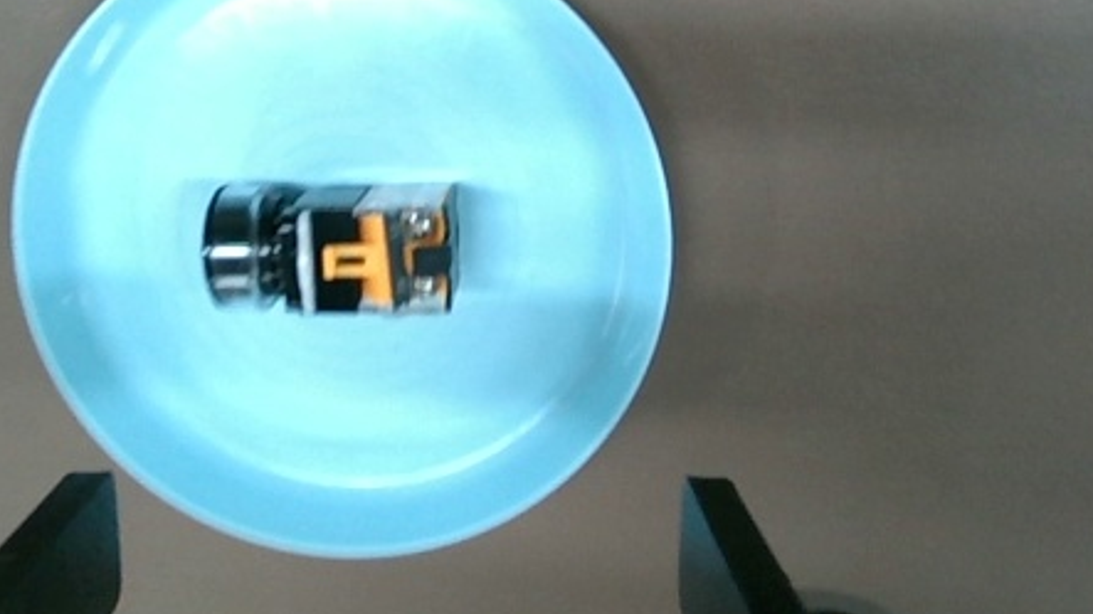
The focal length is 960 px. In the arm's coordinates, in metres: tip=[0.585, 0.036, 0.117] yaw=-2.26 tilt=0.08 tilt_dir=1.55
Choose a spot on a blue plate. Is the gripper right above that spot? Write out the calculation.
Blue plate: at (119, 60)
Where the gripper would land: (450, 325)
Offset right in the picture ≈ -0.090 m
Offset up in the picture ≈ 0.078 m
Picture right, in the arm's axes = (cos(yaw), sin(yaw)) = (cos(-2.26), sin(-2.26)) = (-0.636, -0.772)
Picture up, in the arm's axes = (-sin(yaw), cos(yaw)) = (0.772, -0.636)
Move = offset right · picture right + offset up · picture up = -0.090 · (-0.636, -0.772) + 0.078 · (0.772, -0.636) = (0.117, 0.020) m
New position = tip + move = (0.585, 0.036) + (0.117, 0.020) = (0.702, 0.056) m
Distance to move = √(0.117² + 0.020²) = 0.119 m
Lined up (within 0.02 m)? 0.119 ≥ 0.02, so no
